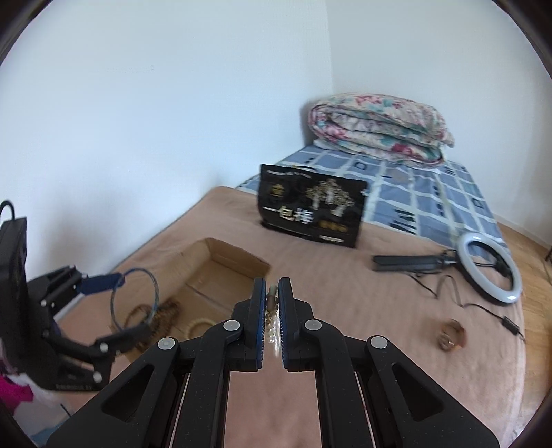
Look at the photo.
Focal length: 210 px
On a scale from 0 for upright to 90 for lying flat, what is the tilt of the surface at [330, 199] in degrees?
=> Approx. 7 deg
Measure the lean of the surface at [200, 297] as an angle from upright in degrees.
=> Approx. 88 deg
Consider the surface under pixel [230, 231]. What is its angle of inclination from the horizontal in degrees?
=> Approx. 0 deg
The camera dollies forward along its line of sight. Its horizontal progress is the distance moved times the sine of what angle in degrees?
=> Approx. 54 deg
